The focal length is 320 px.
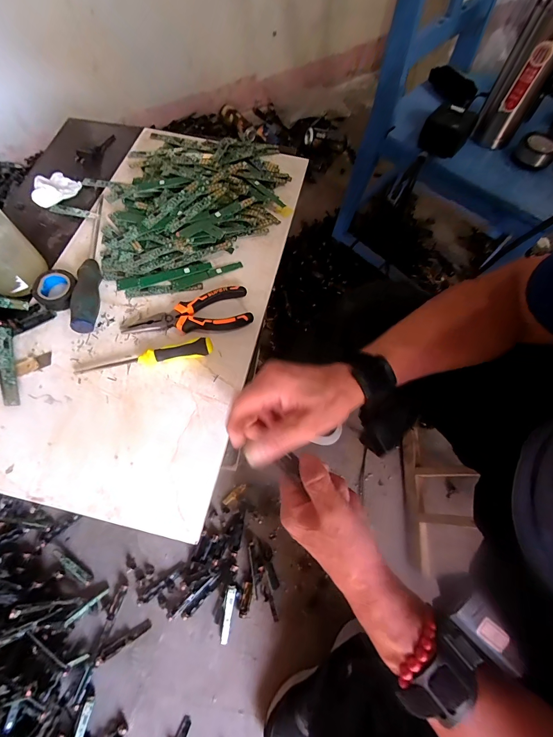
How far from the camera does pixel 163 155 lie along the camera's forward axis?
0.51 meters

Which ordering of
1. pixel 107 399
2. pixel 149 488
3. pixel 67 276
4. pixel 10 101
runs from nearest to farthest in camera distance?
1. pixel 149 488
2. pixel 107 399
3. pixel 67 276
4. pixel 10 101

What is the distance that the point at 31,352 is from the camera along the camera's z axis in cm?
37.7

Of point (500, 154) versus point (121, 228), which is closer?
point (121, 228)

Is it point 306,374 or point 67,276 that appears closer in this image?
point 306,374

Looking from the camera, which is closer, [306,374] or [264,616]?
[306,374]

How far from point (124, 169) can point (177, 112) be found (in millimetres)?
783

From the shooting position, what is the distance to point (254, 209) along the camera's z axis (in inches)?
18.45

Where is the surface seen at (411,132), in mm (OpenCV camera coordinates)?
(244, -430, 581)

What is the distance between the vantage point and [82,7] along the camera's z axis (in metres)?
0.79

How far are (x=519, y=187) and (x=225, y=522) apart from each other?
83.5 centimetres

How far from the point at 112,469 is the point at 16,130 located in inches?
44.87

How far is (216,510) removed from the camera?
711 mm

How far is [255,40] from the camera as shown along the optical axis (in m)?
0.93

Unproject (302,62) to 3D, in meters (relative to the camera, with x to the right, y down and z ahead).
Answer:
(0.079, -0.962, 0.998)

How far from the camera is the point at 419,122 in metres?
0.58

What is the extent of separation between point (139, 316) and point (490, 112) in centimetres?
65.8

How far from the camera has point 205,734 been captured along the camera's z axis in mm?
574

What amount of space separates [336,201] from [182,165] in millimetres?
712

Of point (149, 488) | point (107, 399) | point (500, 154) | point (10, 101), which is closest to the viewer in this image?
point (149, 488)

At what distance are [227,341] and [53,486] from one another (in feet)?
0.77

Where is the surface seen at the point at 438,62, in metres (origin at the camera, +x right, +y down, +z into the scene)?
(0.286, -0.544, 0.565)

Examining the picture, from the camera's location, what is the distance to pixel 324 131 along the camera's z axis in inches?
39.42
